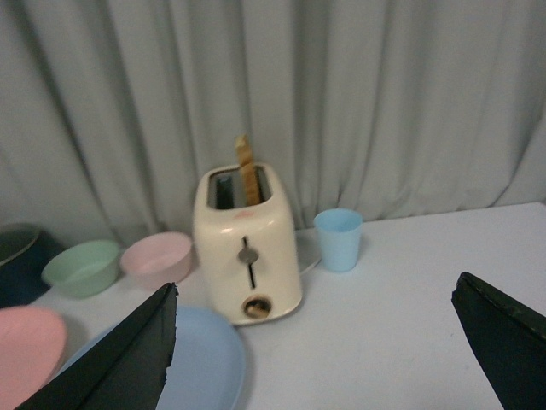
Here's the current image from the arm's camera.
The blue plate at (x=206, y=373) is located 362 millimeters from the end effector's fingertips.
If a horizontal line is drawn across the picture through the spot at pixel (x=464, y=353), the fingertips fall above it.
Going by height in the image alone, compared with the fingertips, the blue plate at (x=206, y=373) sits lower.
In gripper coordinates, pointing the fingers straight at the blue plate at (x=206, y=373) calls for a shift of 89 millimeters left and 303 millimeters down.
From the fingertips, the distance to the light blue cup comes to 445 millimeters.
